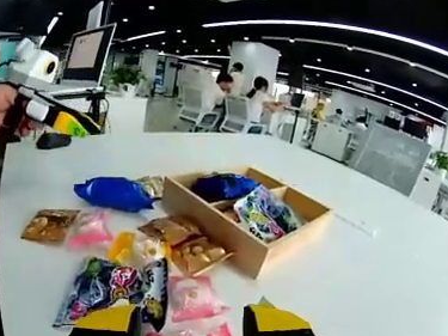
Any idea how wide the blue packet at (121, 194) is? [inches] About 1.7 inches.
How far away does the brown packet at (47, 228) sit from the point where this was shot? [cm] About 27.1 centimeters.
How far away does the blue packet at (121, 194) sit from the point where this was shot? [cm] About 34.2 centimeters.
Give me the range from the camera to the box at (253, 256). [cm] About 26.6 centimeters.
